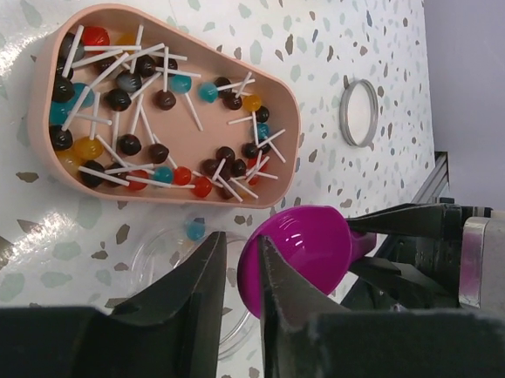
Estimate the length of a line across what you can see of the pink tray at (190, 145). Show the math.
Actual span ≈ 19.0 cm
Opposite edges: (32, 89), (299, 129)
Span in the image = sqrt((299 - 32)^2 + (129 - 89)^2) = 270 px
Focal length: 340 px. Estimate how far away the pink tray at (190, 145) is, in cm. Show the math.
Distance = focal length * actual span / span in the image = 340 * 19.0 / 270 = 23.9 cm
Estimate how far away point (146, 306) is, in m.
0.07
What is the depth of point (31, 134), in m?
0.17
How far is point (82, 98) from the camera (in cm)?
17.3
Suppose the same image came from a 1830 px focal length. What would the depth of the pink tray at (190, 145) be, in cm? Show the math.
Distance = focal length * actual span / span in the image = 1830 * 19.0 / 270 = 128.8 cm
